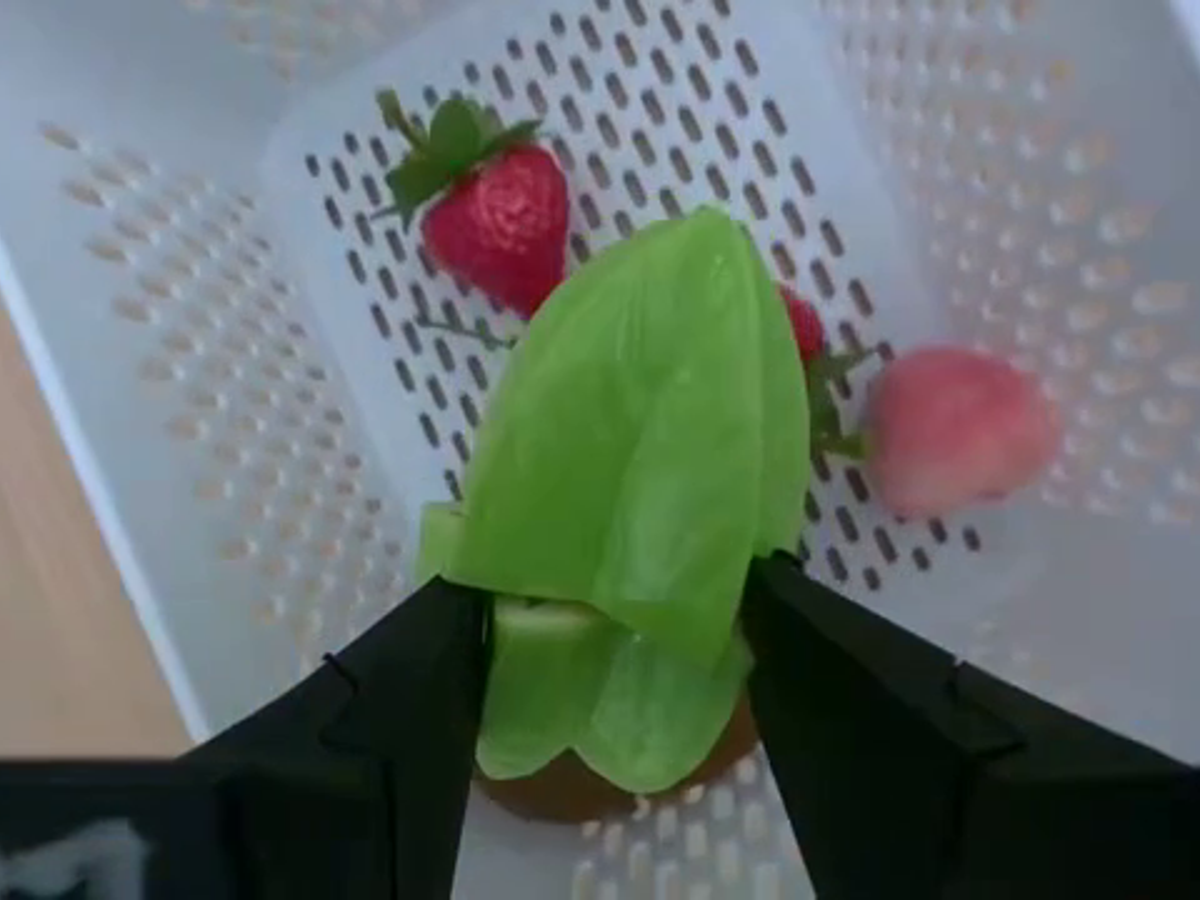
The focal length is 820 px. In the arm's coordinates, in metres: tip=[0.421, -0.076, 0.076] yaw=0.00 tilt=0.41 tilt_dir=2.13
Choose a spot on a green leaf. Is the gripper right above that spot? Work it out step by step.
Green leaf: at (636, 501)
Where the gripper would land: (611, 592)
Gap right in the image ≈ 0.005 m
Gap up in the image ≈ 0.014 m
Image right, in the arm's axes = (cos(yaw), sin(yaw)) = (cos(0.00), sin(0.00)) = (1.000, 0.000)
Image up, in the arm's axes = (-sin(yaw), cos(yaw)) = (0.000, 1.000)
Move = gap right × image right + gap up × image up = 0.005 × (1.000, 0.000) + 0.014 × (0.000, 1.000) = (0.005, 0.014) m
Target = tip + move = (0.421, -0.076) + (0.005, 0.014) = (0.426, -0.062) m
Length of the move = √(0.005² + 0.014²) = 0.015 m
Lined up (within 0.02 m)? 0.015 < 0.02, so yes
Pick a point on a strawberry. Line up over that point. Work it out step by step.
Strawberry: at (496, 213)
Where the gripper would land: (611, 592)
Gap right in the image ≈ -0.029 m
Gap up in the image ≈ 0.065 m
Image right, in the arm's axes = (cos(yaw), sin(yaw)) = (cos(0.00), sin(0.00)) = (1.000, 0.000)
Image up, in the arm's axes = (-sin(yaw), cos(yaw)) = (0.000, 1.000)
Move = gap right × image right + gap up × image up = -0.029 × (1.000, 0.000) + 0.065 × (0.000, 1.000) = (-0.029, 0.065) m
Target = tip + move = (0.421, -0.076) + (-0.029, 0.065) = (0.392, -0.011) m
Length of the move = √((-0.029)² + 0.065²) = 0.071 m
Lined up already (within 0.02 m)? 0.071 ≥ 0.02, so no
